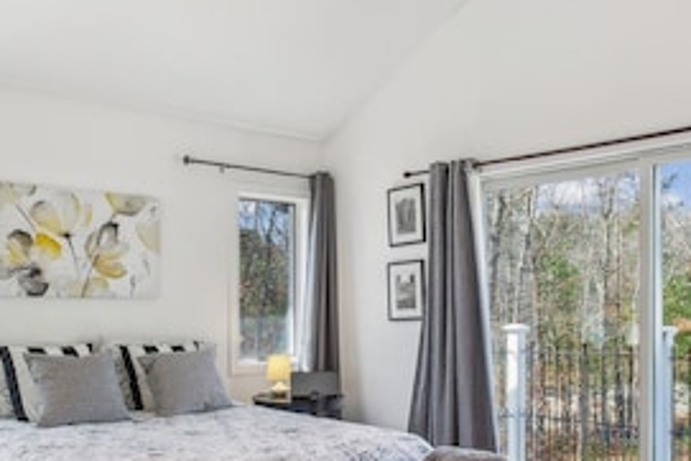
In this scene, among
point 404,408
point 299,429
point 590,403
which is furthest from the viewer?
point 404,408

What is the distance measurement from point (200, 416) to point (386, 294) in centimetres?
164

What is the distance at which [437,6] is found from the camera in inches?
188

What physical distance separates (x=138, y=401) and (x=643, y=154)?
299cm

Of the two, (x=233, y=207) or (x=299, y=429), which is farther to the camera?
(x=233, y=207)

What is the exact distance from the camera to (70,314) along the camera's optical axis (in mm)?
4607

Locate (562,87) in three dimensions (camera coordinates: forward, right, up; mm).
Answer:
(4298, 1201, 775)

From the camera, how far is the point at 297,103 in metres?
5.34

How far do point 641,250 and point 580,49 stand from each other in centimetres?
113

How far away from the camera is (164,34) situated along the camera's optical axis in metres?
4.43

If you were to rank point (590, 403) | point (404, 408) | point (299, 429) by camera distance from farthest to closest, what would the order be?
point (404, 408), point (590, 403), point (299, 429)

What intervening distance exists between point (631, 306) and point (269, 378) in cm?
241

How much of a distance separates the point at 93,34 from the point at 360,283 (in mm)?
2289

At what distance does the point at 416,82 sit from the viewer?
5138 mm

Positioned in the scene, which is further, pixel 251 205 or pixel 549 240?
pixel 251 205

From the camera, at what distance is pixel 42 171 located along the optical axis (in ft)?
15.1

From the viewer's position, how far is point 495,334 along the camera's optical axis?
4692 mm

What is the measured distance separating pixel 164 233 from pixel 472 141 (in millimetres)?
1978

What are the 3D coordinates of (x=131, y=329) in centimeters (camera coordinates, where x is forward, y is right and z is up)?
(481, -126, -61)

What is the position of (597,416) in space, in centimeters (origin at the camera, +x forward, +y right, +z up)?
(415, 140, -103)

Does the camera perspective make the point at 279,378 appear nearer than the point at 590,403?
No

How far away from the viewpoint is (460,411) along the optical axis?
14.7 feet

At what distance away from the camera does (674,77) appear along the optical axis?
3.78 metres
